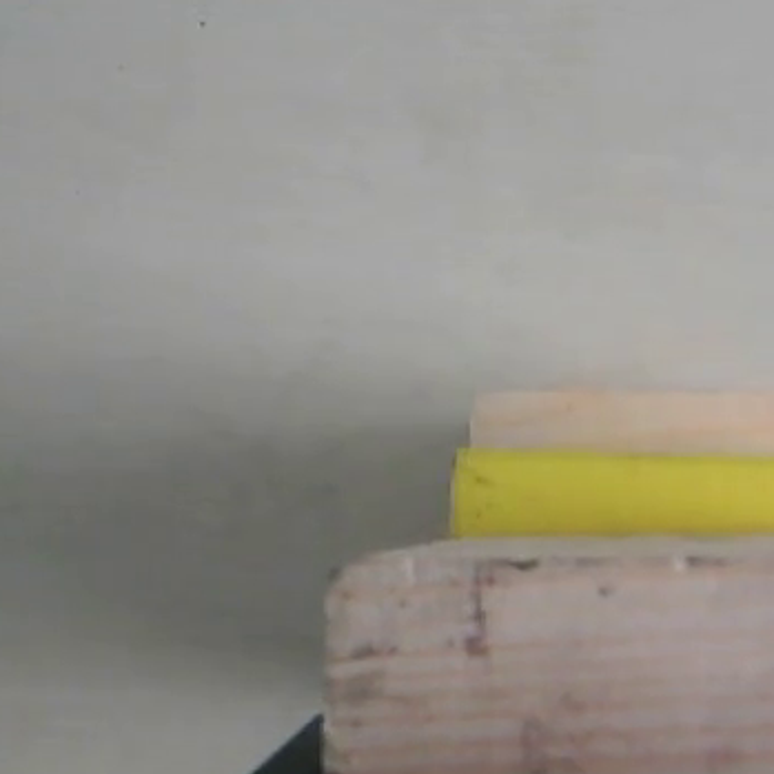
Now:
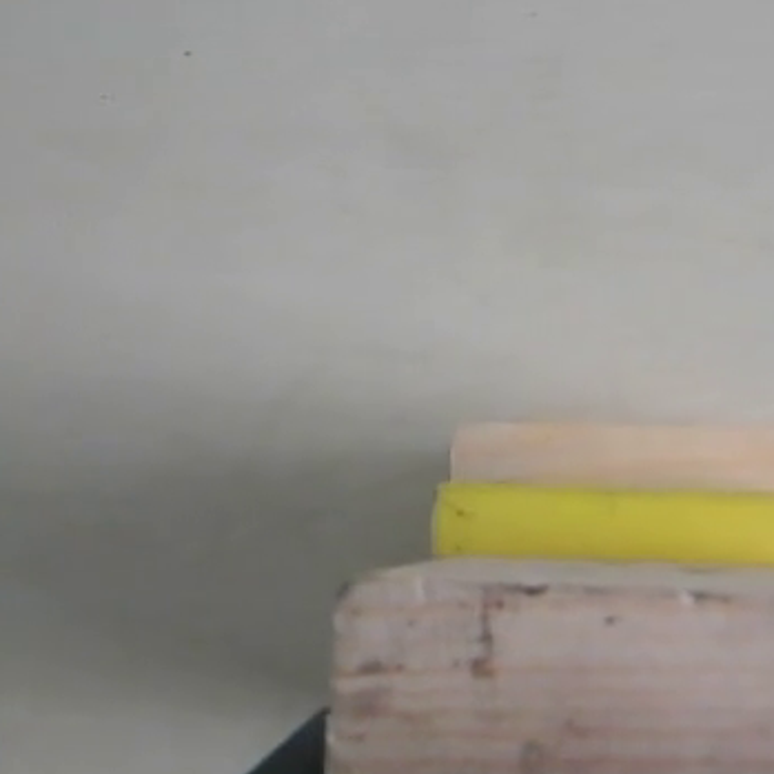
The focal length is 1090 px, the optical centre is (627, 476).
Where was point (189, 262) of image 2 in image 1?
[203, 237]
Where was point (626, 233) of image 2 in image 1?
[643, 201]
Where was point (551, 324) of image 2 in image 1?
[568, 294]
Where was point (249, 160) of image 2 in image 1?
[261, 132]
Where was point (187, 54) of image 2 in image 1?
[197, 25]
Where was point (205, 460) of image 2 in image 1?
[222, 436]
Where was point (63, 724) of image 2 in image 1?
[86, 701]
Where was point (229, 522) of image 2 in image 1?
[248, 498]
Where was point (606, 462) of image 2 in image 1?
[627, 429]
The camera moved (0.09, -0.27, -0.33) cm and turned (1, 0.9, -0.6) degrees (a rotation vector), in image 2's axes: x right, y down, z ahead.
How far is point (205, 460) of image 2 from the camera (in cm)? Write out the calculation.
Match in image 1: (222, 436)
Lens distortion: small
Without the rotation = (222, 436) rotated by (-1, -0.9, 0.6) degrees = (203, 451)
Disparity in y = 451 - 460 = -9 px, too small to triangulate
Depth ≈ 29.4 cm
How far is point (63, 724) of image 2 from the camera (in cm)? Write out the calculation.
Match in image 1: (86, 701)
Lens distortion: small
Without the rotation = (86, 701) rotated by (-1, -0.9, 0.6) degrees = (60, 717)
Disparity in y = 717 - 724 = -7 px, too small to triangulate
Depth ≈ 29.6 cm
